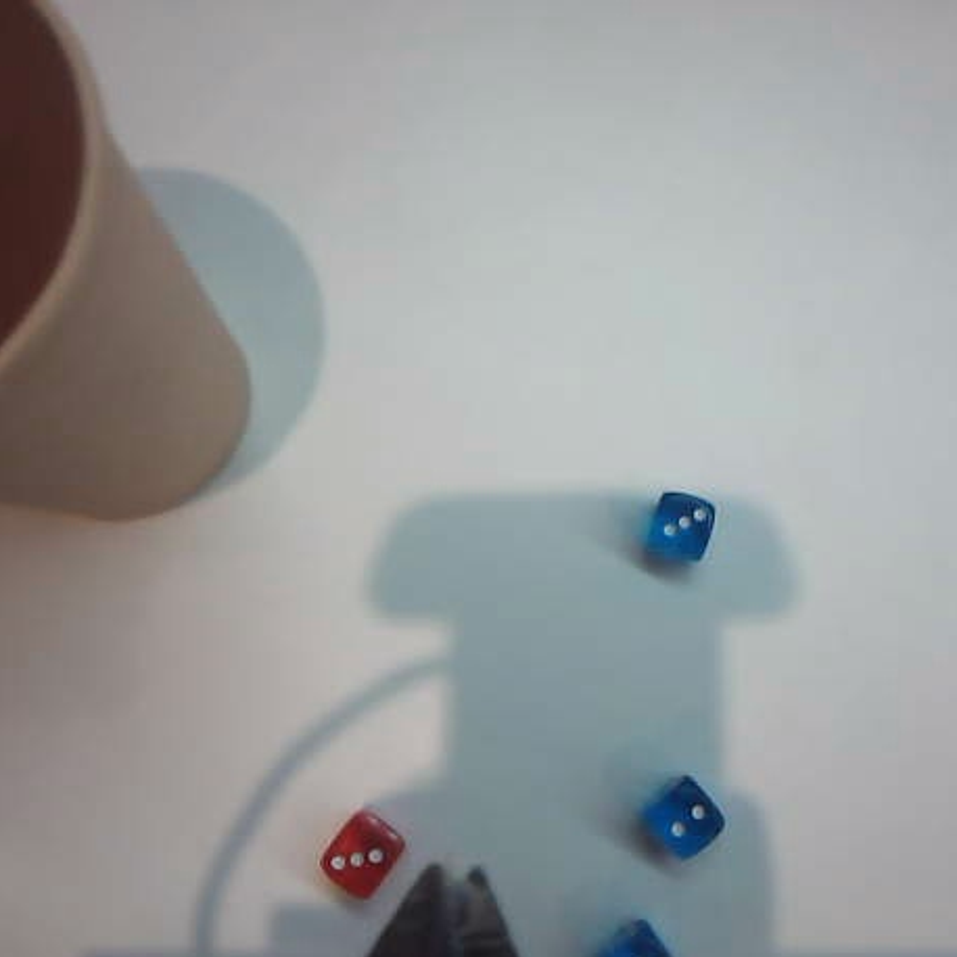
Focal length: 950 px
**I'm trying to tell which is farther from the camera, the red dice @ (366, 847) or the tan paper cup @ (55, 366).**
The red dice lies farther out.

